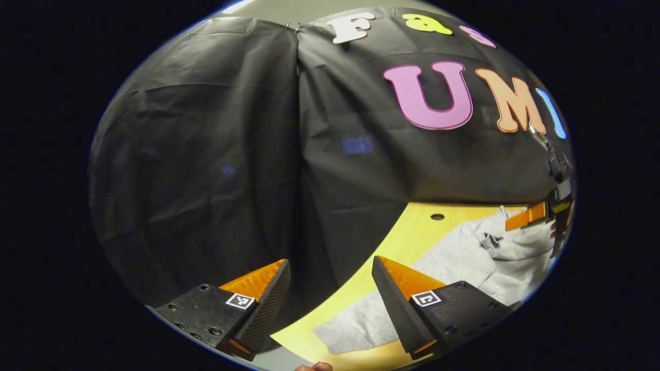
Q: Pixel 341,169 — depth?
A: ~66.2 cm
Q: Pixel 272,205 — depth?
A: ~52.1 cm
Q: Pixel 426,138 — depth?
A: ~50.8 cm
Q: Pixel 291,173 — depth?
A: ~59.8 cm
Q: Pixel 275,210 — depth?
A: ~53.3 cm
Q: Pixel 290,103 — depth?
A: ~55.0 cm
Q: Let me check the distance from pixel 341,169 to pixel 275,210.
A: ~31.6 cm
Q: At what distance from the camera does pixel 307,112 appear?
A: ~61.5 cm
